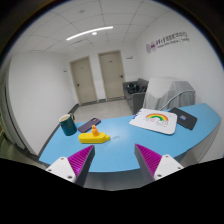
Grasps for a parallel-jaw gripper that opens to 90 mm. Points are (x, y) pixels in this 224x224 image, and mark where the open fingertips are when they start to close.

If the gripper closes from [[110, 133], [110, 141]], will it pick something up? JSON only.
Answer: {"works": false, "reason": "slips"}

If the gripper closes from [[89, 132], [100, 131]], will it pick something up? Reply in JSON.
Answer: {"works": true}

